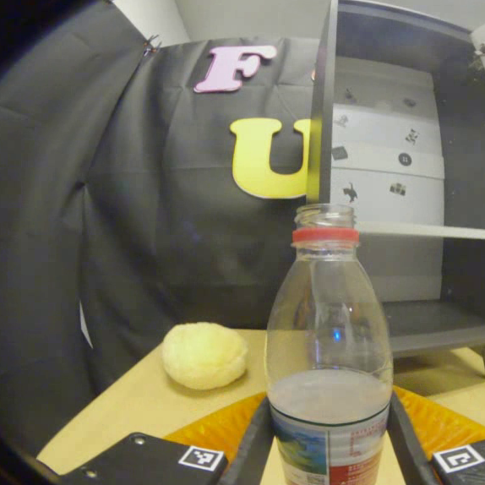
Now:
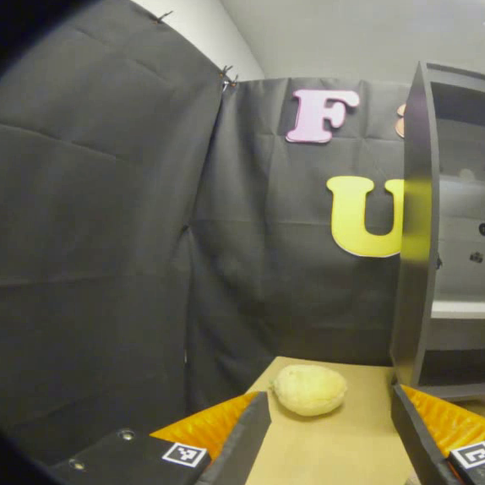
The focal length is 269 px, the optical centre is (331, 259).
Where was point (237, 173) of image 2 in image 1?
[140, 125]
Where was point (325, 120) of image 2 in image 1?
[237, 71]
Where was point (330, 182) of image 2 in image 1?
[234, 125]
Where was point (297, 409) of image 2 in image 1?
[190, 381]
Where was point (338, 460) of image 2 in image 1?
hidden
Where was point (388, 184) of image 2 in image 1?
[297, 124]
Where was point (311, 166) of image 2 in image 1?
[216, 113]
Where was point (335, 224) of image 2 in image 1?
[237, 165]
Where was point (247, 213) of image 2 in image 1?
[145, 163]
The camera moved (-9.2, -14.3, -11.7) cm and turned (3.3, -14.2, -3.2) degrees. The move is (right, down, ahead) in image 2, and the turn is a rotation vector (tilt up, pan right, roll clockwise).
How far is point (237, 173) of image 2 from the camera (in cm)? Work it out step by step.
Match in image 1: (140, 125)
Lens distortion: too large to triangulate
Estimated depth: about 91.8 cm
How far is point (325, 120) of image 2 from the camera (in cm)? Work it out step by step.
Match in image 1: (237, 71)
Lens distortion: too large to triangulate
Estimated depth: about 97.1 cm
